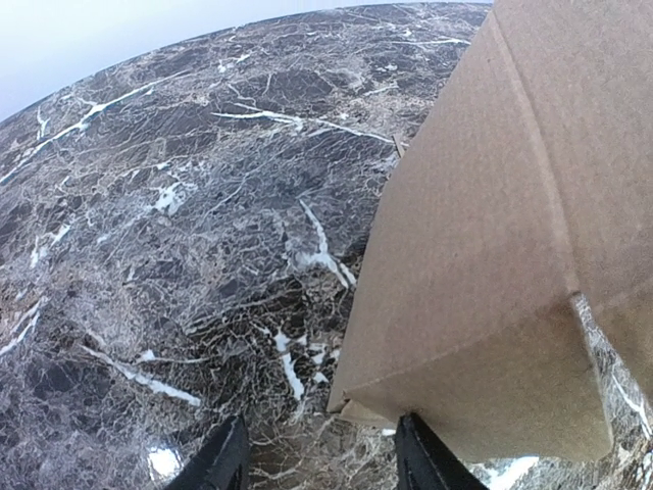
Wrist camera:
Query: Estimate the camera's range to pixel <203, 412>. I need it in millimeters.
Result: ~167 millimeters.
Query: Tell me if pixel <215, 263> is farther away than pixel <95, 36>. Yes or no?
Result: No.
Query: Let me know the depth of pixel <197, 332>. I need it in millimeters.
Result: ~189 millimeters.
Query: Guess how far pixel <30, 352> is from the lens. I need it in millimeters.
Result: ~169 millimeters.
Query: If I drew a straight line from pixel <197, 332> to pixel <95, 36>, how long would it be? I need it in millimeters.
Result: ~380 millimeters.
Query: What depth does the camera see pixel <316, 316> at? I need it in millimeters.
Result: ~199 millimeters.
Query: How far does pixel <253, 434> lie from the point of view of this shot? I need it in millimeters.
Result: ~163 millimeters.
